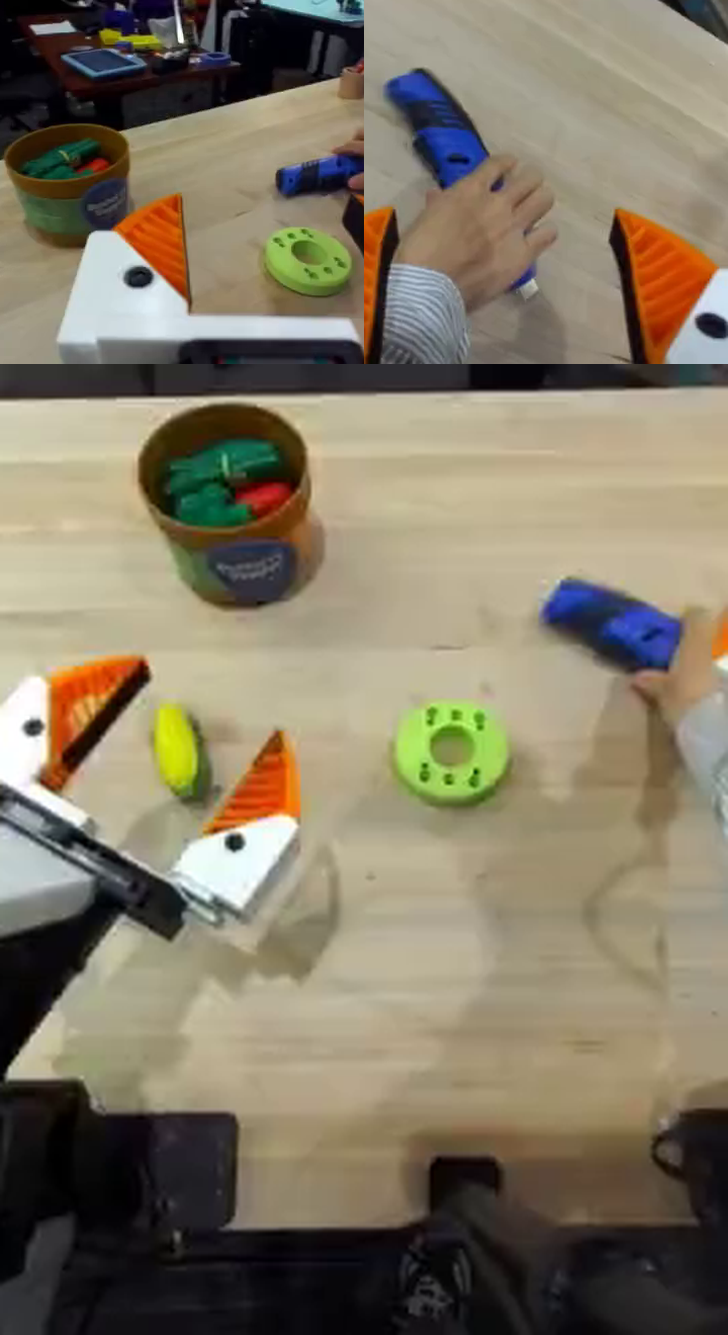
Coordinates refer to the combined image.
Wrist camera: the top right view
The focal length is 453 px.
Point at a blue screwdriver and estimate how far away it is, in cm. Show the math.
Position in the image: (436, 122)
Opposite edges: (414, 137), (459, 107)
Size in the image = √((459 − 414)² + (137 − 107)²) = 54 px
True size ≈ 4.0 cm
Distance from the camera = focal length × true size / size in the image = 453 × 4.0 / 54 = 33.6 cm
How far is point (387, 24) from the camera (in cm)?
31.6
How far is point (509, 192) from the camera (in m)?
0.313
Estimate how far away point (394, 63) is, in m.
0.326
